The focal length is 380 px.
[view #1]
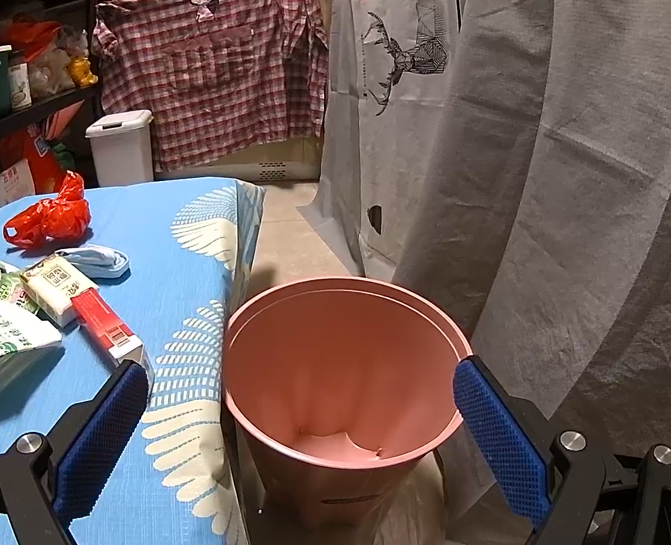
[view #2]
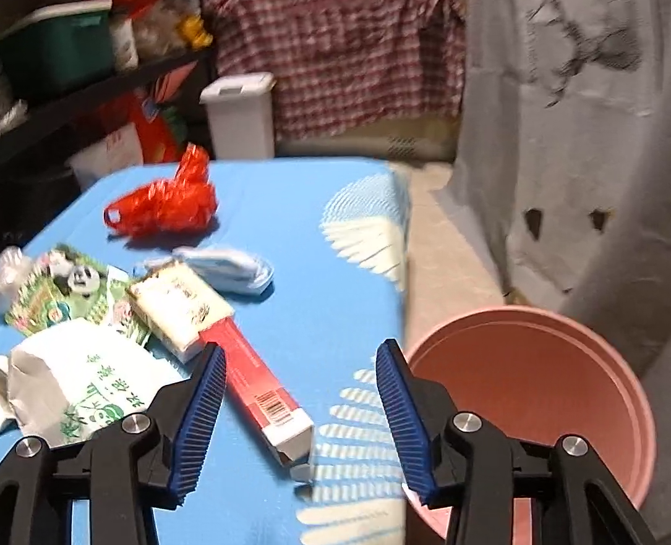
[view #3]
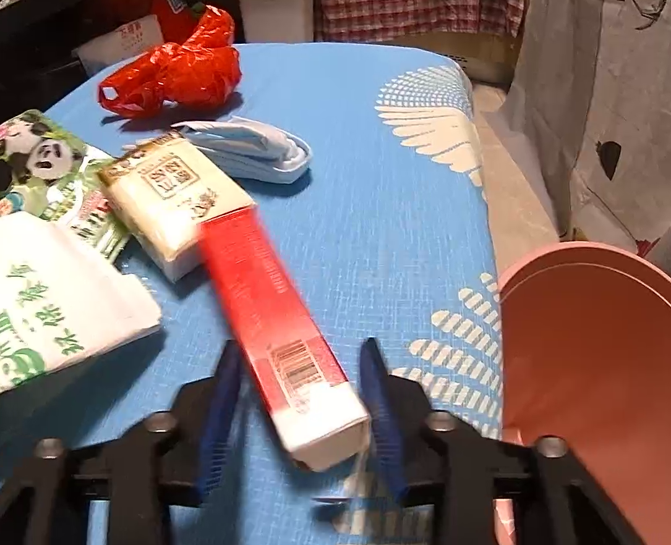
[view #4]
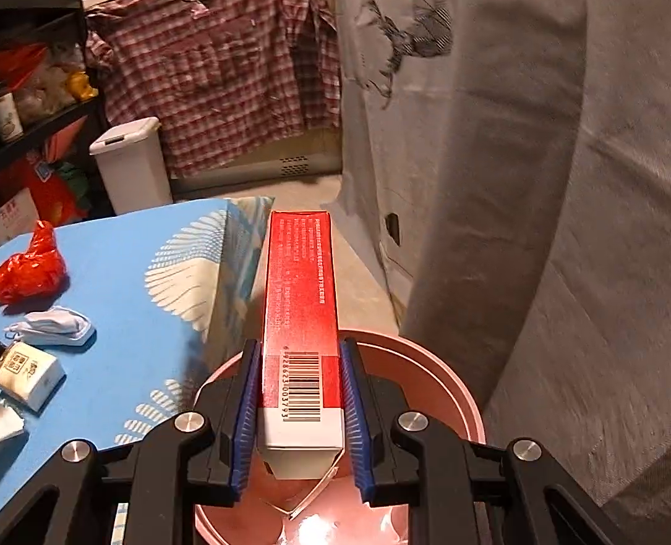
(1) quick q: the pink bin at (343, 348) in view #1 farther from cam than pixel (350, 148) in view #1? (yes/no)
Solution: No
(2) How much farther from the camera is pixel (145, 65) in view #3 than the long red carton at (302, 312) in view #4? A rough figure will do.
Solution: 113 mm
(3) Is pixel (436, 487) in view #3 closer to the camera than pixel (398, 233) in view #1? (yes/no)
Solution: Yes
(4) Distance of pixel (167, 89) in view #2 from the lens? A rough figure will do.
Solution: 871 mm
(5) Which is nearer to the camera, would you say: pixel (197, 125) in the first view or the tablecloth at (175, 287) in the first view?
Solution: The tablecloth at (175, 287) in the first view
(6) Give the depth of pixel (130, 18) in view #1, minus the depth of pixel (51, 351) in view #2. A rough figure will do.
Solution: 743 mm
